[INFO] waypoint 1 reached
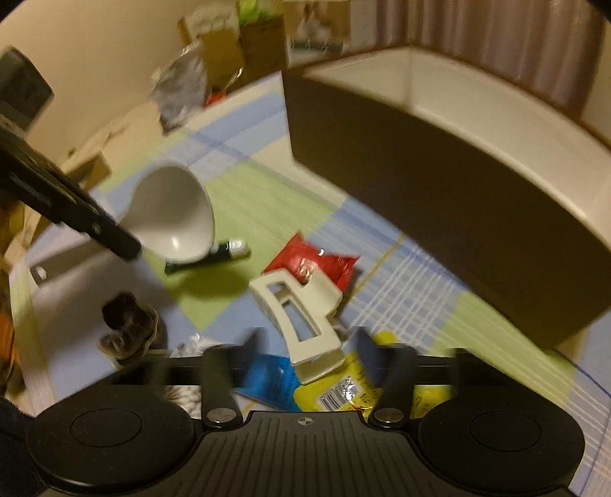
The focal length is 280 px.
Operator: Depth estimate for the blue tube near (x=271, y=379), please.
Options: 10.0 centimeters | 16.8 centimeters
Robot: 16.8 centimeters
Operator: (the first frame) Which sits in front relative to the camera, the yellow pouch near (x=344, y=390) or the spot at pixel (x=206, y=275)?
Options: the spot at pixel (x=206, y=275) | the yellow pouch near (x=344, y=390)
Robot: the yellow pouch near (x=344, y=390)
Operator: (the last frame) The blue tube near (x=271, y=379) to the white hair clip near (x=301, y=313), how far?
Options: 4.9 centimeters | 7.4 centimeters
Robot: 4.9 centimeters
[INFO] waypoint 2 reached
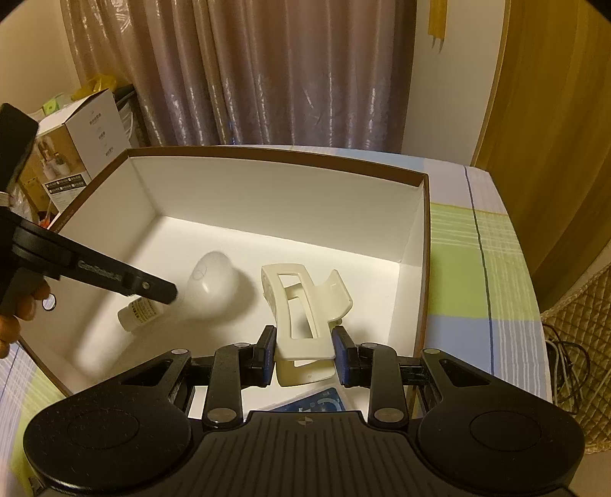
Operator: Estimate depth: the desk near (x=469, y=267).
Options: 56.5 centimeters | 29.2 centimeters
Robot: 29.2 centimeters
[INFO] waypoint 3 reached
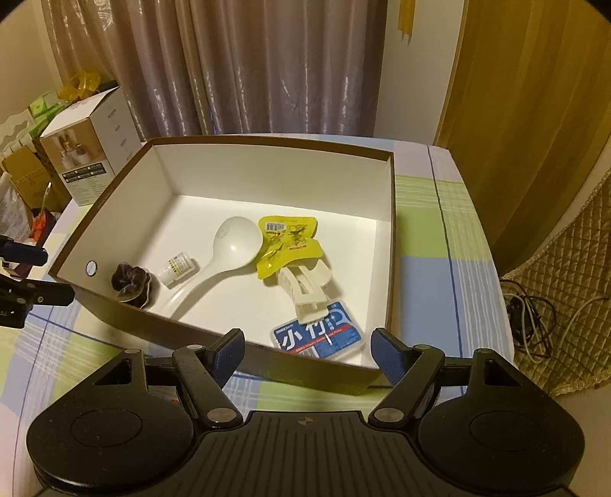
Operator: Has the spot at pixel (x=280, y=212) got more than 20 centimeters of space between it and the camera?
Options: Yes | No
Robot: Yes
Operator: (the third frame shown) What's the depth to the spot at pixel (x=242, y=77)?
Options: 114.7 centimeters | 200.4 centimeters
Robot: 114.7 centimeters
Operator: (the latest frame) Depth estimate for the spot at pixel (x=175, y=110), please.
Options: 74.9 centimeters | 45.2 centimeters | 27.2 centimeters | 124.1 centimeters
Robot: 124.1 centimeters
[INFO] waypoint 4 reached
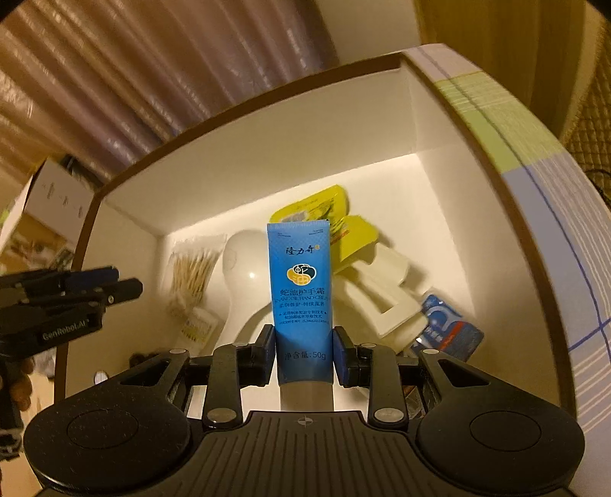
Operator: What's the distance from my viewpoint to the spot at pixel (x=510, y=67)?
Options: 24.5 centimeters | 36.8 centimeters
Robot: 36.8 centimeters
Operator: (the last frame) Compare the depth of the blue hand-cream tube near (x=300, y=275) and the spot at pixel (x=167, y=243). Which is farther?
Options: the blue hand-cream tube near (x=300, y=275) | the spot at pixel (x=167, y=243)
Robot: the spot at pixel (x=167, y=243)
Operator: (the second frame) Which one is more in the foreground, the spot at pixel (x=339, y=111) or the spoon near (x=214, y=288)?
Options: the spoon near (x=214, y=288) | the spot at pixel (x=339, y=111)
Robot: the spoon near (x=214, y=288)
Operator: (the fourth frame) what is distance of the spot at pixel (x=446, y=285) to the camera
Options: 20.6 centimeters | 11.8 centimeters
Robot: 20.6 centimeters
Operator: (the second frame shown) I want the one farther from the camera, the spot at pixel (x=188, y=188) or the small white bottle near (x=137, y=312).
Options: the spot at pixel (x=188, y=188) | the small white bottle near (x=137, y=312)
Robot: the spot at pixel (x=188, y=188)
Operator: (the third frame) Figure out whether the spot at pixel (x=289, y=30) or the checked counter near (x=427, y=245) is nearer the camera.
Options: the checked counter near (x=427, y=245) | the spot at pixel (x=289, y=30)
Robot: the checked counter near (x=427, y=245)
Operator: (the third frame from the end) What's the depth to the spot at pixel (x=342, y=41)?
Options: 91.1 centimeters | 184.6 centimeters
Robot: 91.1 centimeters
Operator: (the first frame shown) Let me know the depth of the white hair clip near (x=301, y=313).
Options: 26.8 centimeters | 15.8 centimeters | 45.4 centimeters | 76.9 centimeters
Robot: 15.8 centimeters
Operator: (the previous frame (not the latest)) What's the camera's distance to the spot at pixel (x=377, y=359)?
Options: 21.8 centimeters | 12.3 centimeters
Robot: 12.3 centimeters
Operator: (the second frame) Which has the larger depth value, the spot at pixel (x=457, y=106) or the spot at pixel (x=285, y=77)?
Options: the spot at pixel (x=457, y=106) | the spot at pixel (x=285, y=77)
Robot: the spot at pixel (x=285, y=77)
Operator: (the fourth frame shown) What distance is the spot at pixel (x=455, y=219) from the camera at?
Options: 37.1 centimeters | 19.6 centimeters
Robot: 19.6 centimeters
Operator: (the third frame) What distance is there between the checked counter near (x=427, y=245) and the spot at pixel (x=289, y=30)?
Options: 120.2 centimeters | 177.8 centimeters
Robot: 120.2 centimeters
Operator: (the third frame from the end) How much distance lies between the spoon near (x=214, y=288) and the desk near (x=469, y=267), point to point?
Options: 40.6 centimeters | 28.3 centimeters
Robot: 28.3 centimeters
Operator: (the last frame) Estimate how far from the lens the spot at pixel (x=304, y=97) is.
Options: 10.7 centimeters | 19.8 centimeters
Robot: 19.8 centimeters
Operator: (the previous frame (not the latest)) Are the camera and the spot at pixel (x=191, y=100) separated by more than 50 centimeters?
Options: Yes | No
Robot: Yes
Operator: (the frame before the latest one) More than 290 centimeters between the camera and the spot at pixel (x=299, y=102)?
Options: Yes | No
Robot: No
